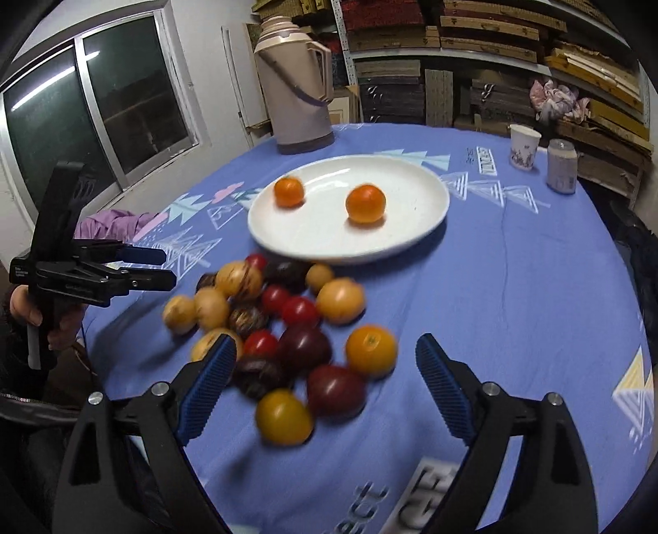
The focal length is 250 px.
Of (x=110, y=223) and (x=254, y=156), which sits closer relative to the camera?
(x=254, y=156)

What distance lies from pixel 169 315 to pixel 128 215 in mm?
900

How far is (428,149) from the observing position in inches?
18.61

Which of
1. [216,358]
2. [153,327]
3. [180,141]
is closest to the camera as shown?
[216,358]

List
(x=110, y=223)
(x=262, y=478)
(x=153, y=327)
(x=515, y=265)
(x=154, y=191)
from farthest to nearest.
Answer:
(x=154, y=191) → (x=110, y=223) → (x=153, y=327) → (x=515, y=265) → (x=262, y=478)

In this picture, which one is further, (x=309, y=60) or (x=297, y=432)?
(x=309, y=60)

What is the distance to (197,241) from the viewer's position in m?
0.363

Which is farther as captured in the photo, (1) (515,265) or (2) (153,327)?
(2) (153,327)

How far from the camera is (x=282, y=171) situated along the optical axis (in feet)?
1.654

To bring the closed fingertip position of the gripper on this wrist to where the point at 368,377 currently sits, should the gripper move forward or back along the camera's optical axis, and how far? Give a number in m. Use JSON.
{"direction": "forward", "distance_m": 0.029}

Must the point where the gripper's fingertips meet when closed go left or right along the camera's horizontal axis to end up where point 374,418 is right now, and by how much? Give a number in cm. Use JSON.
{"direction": "right", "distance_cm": 3.2}

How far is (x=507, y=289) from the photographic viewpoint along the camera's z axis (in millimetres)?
195

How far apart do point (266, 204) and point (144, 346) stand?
250 millimetres

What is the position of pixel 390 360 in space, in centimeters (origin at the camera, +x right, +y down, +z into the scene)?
(4.2, 5.8, 15.3)

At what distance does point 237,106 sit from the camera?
52.94 inches

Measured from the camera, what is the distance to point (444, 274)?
0.745 feet

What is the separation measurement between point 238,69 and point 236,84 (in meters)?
0.117

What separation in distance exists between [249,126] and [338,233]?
160.4cm

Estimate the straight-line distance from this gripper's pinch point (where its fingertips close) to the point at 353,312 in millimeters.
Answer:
73

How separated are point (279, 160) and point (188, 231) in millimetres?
297

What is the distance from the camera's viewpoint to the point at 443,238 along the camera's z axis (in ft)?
0.864

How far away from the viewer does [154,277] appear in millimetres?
172

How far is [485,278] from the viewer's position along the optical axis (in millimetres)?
211

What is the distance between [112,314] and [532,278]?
53.8 centimetres

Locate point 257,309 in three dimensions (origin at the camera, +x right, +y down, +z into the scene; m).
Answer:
(-0.059, 0.034, 0.215)

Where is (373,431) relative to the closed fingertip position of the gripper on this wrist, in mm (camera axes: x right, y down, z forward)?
(31, 70, 12)

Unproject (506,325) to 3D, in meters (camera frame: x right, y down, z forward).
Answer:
(0.154, 0.047, 0.171)
